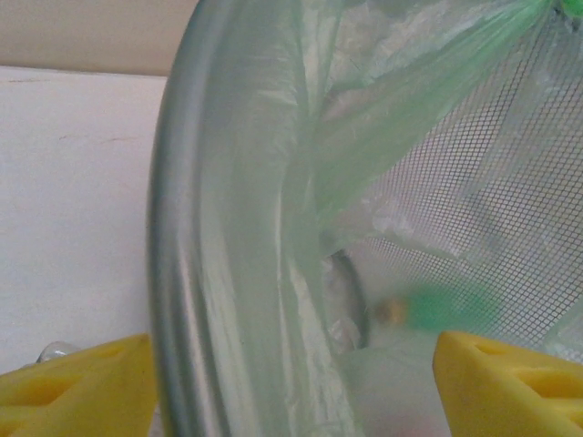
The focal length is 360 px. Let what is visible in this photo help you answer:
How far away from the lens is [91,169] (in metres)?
0.317

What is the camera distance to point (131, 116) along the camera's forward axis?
34.9 cm

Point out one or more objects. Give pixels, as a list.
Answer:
- pale green bag [383,118]

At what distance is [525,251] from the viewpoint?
219 mm

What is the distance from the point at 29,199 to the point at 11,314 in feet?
0.297

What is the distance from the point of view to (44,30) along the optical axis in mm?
305

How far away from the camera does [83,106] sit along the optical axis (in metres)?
0.330

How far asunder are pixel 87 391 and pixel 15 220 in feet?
0.928

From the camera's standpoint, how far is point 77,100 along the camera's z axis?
330 millimetres

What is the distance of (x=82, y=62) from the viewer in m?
0.346

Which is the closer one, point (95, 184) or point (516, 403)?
point (516, 403)

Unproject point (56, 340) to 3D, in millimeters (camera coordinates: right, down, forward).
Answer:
(-177, 92, 267)

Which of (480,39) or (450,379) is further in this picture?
(480,39)

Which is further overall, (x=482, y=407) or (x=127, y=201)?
(x=127, y=201)

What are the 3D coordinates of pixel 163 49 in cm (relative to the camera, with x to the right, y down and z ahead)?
(-13.1, -17.2, 36.2)

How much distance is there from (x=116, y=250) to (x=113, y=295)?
0.038m

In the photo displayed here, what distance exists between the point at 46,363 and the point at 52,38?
1.134 feet

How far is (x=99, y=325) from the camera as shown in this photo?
0.923 feet
